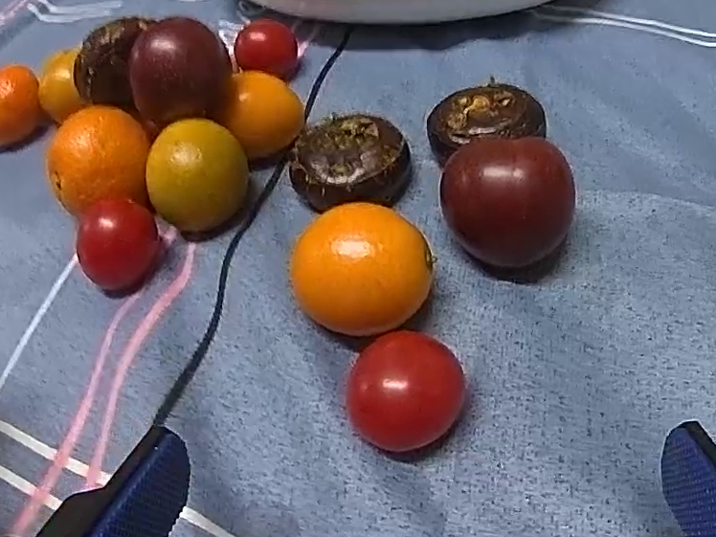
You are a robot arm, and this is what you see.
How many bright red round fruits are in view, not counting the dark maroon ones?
Three
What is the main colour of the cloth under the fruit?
The cloth is mainly greyish blue.
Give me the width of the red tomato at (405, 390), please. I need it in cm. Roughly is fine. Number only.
3
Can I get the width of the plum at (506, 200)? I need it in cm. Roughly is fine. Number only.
4
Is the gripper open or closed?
The gripper is open.
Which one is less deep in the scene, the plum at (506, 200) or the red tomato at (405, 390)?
red tomato
